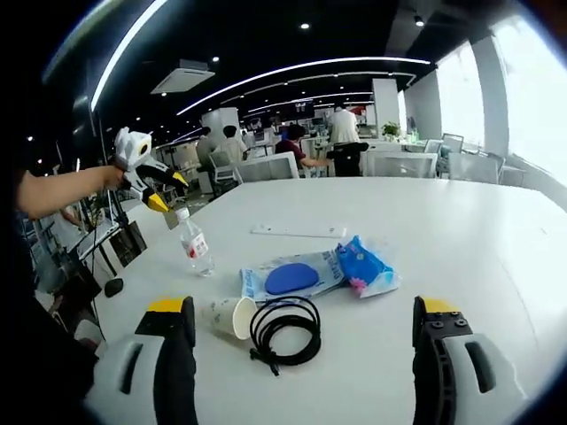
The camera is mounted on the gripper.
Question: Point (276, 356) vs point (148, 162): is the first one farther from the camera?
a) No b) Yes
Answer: a

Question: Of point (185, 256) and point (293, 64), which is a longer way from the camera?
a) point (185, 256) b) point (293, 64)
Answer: b

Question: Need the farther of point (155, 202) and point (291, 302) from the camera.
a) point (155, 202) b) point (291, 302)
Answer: b

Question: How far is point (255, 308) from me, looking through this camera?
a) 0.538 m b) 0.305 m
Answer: b

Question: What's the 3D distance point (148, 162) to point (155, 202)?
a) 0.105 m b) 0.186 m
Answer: a

